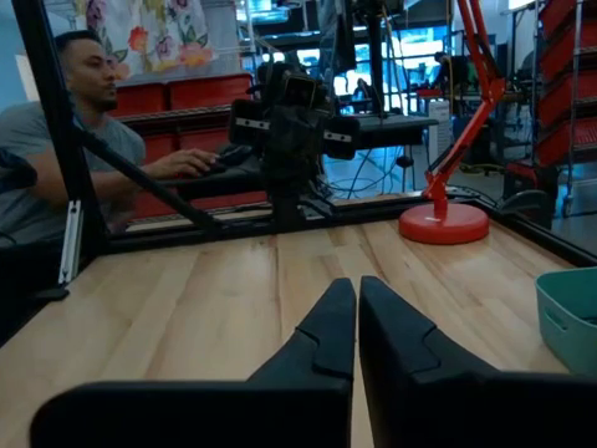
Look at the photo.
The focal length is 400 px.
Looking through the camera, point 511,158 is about 359 cm away.
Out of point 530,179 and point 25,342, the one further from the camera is point 530,179.
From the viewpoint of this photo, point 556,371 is 34 cm away.
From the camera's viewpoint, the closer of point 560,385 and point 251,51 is point 560,385.
